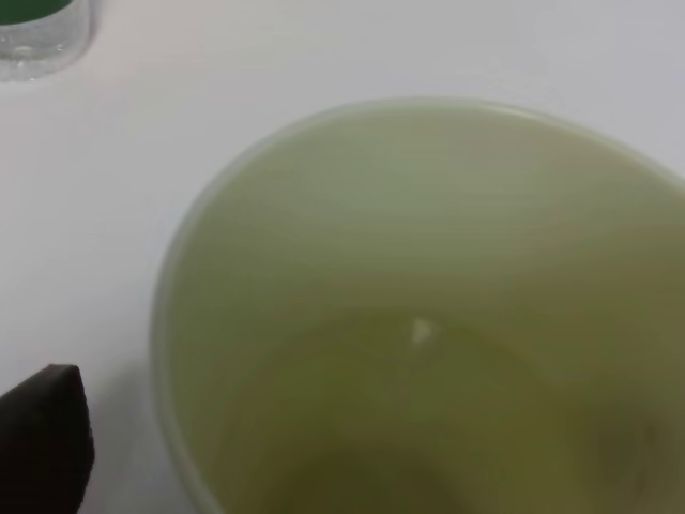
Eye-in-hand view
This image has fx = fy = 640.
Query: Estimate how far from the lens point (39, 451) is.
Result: I'd say 10cm.
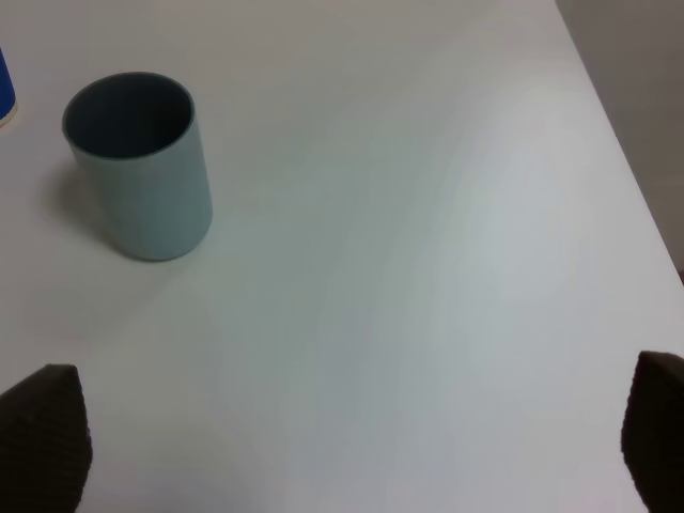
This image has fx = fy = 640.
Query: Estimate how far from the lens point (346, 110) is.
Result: I'd say 49cm.
